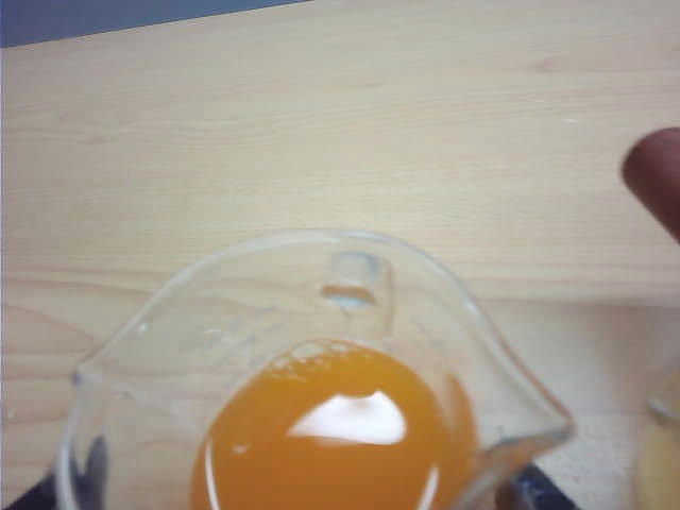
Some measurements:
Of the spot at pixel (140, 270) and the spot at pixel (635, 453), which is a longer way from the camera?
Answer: The spot at pixel (140, 270)
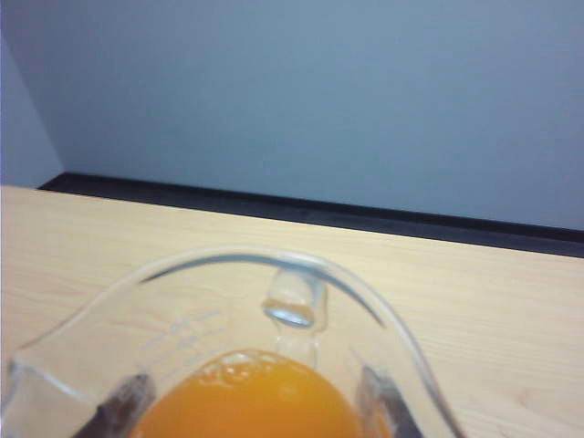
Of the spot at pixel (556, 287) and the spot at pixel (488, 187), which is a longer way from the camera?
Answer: The spot at pixel (488, 187)
